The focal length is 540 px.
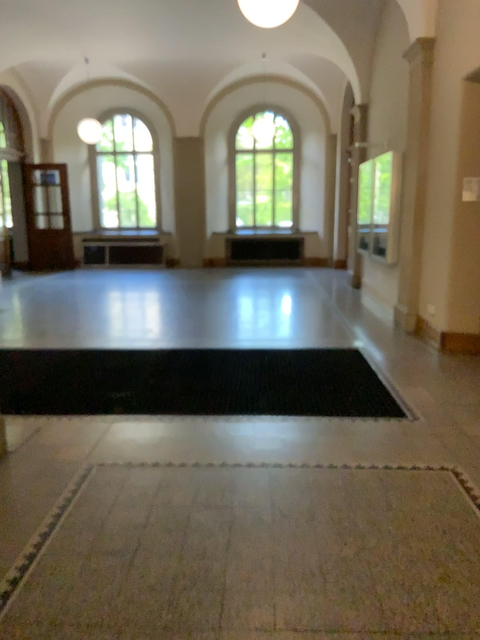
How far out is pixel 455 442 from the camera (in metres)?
3.42

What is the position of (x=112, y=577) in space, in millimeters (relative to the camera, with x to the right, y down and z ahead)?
(-513, 1073, 2203)

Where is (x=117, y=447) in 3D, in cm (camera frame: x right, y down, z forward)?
(-76, 84, 340)

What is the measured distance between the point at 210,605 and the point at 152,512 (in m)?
0.70

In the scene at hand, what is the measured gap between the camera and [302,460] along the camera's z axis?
10.5ft

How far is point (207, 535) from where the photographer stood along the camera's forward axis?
8.14 feet

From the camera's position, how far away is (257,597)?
2.09m

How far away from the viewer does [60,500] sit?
110 inches

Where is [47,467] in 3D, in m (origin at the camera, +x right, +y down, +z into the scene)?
(-1.11, 0.89, 3.14)

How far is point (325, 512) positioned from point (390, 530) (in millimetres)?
316

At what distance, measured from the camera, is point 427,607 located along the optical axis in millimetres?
2023

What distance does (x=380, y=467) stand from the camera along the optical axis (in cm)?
310

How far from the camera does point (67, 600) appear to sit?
81.7 inches

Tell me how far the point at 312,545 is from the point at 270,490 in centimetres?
50

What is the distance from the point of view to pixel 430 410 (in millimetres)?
3961
